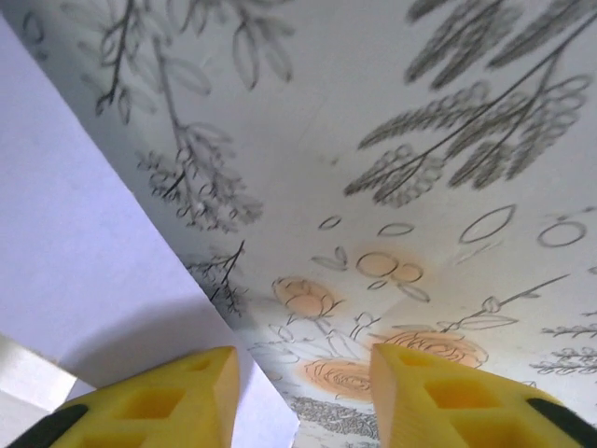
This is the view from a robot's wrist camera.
Nearer to camera: the point at 200,334, or the point at 114,259?
a) the point at 200,334 b) the point at 114,259
b
Depth to the point at 97,253, please.
a) 260mm b) 65mm c) 130mm d) 520mm
b
What's nearer the camera in this picture, the point at 221,298 or the point at 332,187?
a) the point at 221,298 b) the point at 332,187
b
Give me the depth of the point at 472,272.
a) 151mm b) 70mm
b
Estimate the camera's range to the point at 136,145.
a) 120mm b) 67mm
b
